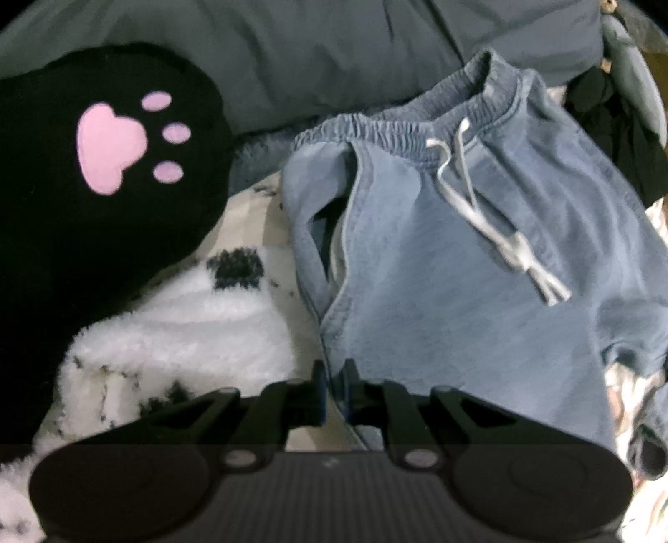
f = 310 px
* **the spot at (260, 384)/the spot at (528, 187) closer to camera:** the spot at (260, 384)
* **deeper of the spot at (111, 483) and the spot at (497, 397):** the spot at (497, 397)
* **depth at the spot at (380, 260):** 202 millimetres
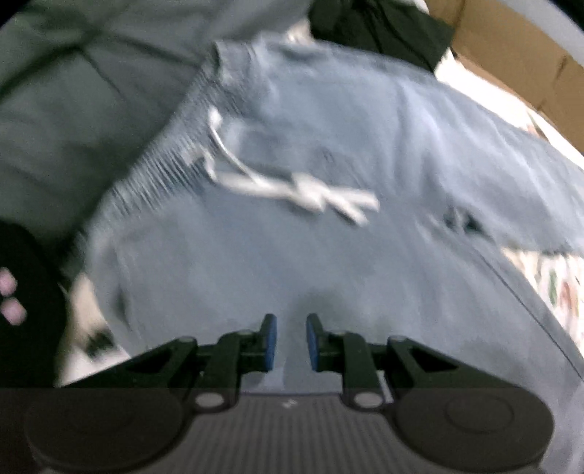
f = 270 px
* **the spot at (201, 49)/the spot at (440, 331) closer to camera:** the spot at (440, 331)
* **deeper of the spot at (221, 356) and the spot at (152, 66):** the spot at (152, 66)
* **depth at the spot at (148, 74):** 223 millimetres
